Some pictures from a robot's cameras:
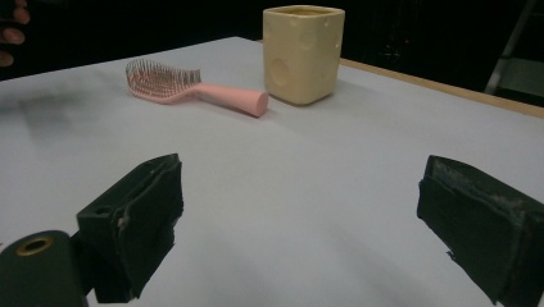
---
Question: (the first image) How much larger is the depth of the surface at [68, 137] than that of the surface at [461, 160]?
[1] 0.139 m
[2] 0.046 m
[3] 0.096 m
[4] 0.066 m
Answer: 2

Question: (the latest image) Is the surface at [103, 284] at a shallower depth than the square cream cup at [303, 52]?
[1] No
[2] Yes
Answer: 2

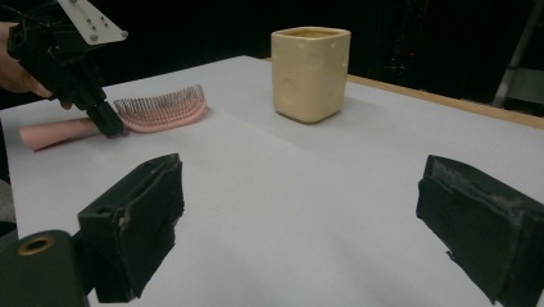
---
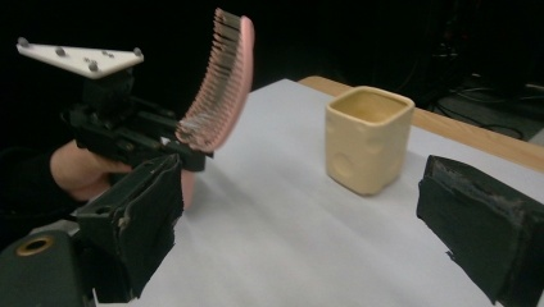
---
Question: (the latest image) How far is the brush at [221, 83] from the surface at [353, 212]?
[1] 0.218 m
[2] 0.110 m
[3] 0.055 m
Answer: 1

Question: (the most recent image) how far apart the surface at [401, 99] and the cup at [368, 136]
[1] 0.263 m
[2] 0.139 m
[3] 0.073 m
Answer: 3

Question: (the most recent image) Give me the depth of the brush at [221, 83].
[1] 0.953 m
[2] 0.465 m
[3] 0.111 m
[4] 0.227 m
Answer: 4

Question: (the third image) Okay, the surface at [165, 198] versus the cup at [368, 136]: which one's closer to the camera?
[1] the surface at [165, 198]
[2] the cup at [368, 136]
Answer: 1

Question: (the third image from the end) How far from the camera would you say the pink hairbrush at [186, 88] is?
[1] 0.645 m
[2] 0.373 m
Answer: 2

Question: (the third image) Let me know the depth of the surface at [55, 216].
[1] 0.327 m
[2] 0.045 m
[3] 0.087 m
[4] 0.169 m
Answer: 1

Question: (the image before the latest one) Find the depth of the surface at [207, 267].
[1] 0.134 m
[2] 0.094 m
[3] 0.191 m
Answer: 3

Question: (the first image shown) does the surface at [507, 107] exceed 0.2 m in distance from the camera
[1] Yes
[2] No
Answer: 1

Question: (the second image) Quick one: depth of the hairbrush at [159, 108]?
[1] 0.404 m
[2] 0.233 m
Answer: 1

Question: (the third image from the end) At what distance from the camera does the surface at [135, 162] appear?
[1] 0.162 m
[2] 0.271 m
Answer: 2

